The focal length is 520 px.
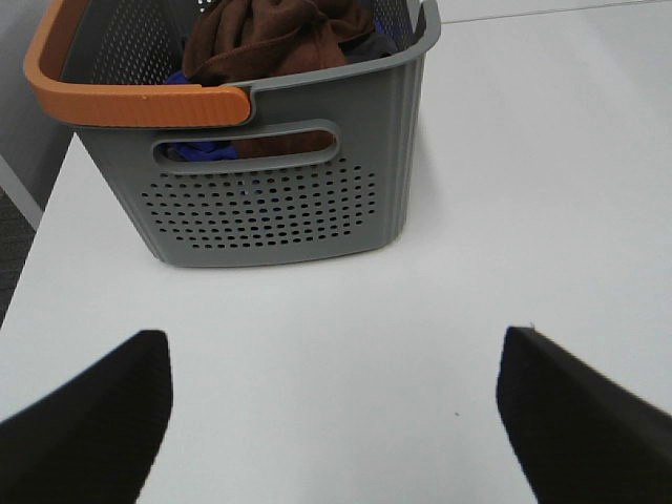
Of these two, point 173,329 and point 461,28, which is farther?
point 461,28

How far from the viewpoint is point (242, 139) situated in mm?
329

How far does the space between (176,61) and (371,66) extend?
38.5 centimetres

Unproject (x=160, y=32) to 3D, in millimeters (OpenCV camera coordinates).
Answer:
(-190, -216, 571)

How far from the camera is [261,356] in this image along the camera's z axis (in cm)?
40.0

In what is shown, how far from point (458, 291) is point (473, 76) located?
309 mm

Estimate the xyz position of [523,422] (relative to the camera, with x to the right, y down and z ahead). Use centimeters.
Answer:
(3.9, 4.0, 10.9)

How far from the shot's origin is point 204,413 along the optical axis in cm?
37.4

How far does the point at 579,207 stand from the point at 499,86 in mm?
194

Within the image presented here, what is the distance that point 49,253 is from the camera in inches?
18.93

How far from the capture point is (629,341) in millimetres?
389

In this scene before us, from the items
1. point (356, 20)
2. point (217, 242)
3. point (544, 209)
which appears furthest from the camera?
point (356, 20)

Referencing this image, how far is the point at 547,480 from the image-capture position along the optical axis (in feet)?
0.33

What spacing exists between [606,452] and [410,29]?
371 millimetres

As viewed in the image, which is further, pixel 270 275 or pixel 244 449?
pixel 270 275

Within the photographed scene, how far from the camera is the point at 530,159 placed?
521 millimetres

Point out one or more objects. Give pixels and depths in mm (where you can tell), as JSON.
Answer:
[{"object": "orange handle", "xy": [137, 102], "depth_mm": 303}, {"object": "grey perforated basket", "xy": [273, 210], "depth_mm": 391}, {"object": "blue cloth", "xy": [200, 152]}, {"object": "towel", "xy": [273, 38], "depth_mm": 417}]

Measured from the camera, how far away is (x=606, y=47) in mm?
640
